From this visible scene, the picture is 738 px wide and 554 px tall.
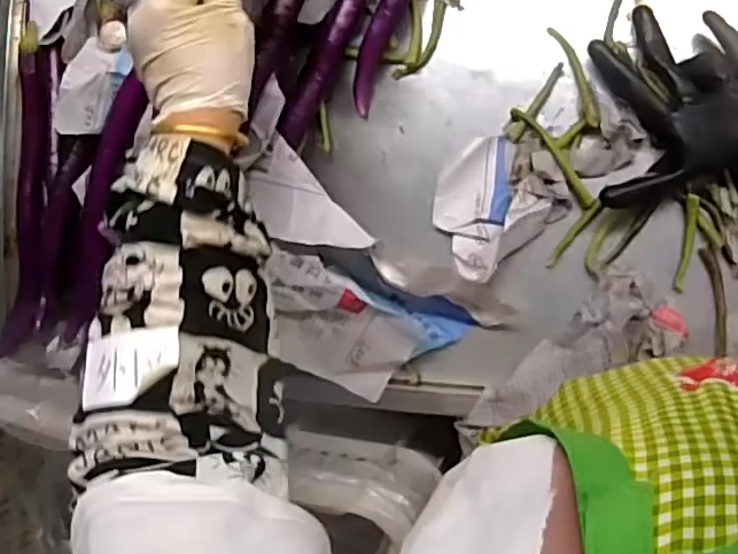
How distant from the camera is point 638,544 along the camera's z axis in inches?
8.11

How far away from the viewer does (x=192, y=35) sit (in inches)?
14.63

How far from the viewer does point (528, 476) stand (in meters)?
0.276

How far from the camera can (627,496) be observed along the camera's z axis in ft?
0.722

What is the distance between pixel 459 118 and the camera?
51.6cm

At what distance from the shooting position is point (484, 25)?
0.506 metres

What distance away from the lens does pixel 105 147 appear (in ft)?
1.806
